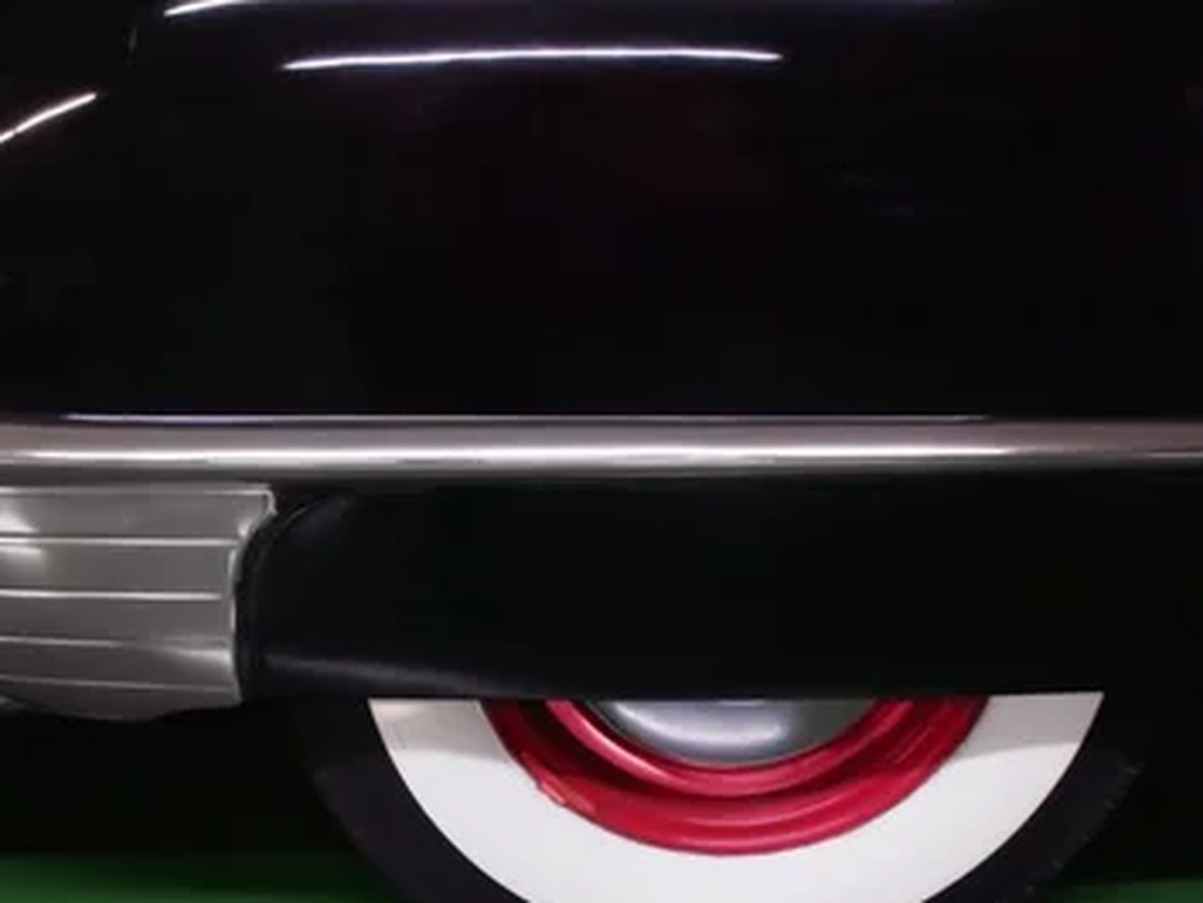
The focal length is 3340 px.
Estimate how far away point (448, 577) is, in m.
2.41
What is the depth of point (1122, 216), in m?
2.33
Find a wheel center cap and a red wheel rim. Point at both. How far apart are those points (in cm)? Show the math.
Wheel center cap: at (731, 727), depth ≈ 268.4 cm
Red wheel rim: at (734, 792), depth ≈ 268.9 cm
Gap across the image ≈ 5.3 cm
Depth gap = 268.9 − 268.4 = 0.5 cm
Total distance = √(gap across the image² + depth gap²) = √(5.3² + 0.5²) = 5.3 cm
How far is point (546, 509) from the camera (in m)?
2.38
